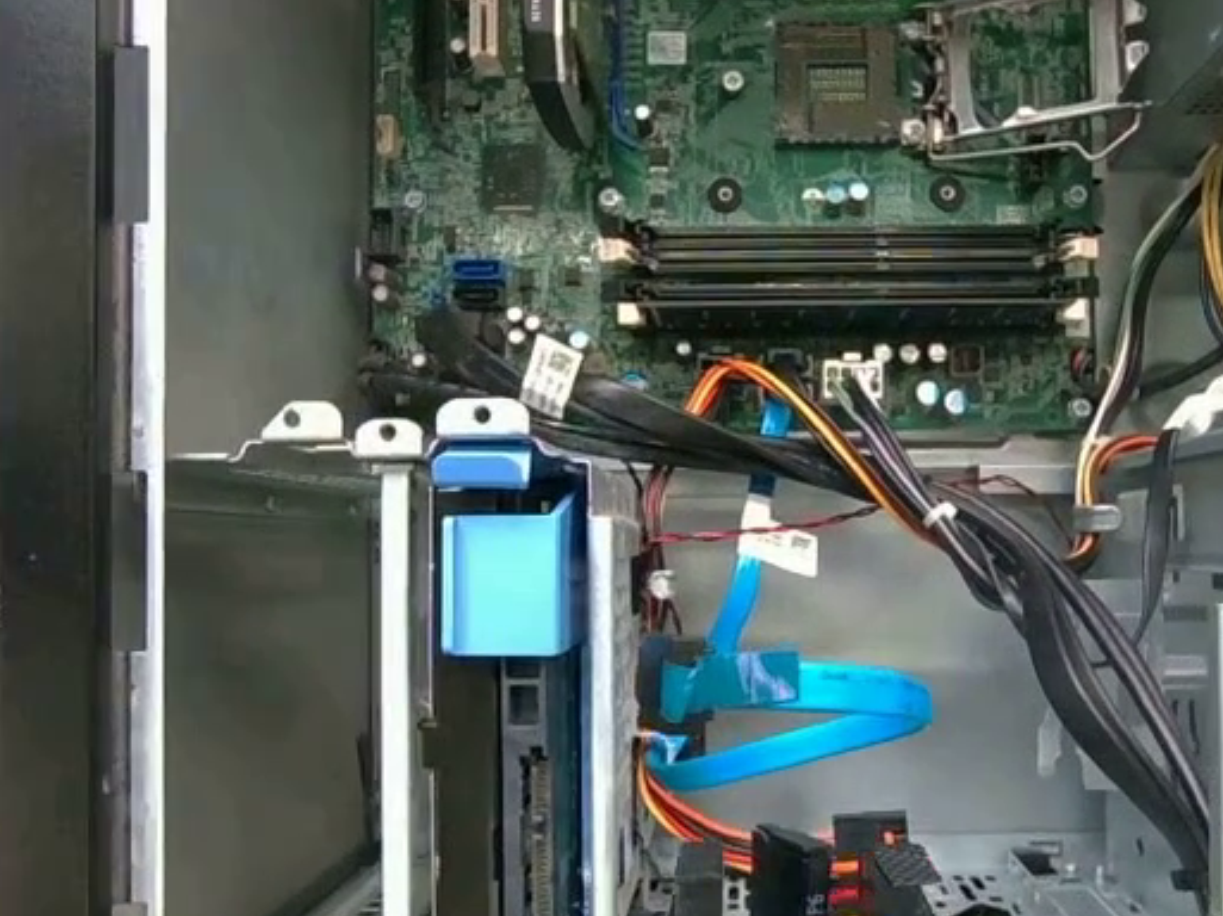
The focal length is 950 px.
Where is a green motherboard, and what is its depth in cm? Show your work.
Position in the image: (754, 70)
Endpoints: (375, 188), (1093, 188)
Span in the image = 1093 − 375 = 718 px
Actual span ≈ 24.5 cm
Distance = focal length × actual span / span in the image = 950 × 24.5 / 718 = 32.4 cm
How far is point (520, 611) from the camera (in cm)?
17.8
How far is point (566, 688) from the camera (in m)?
0.191
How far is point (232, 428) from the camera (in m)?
0.229
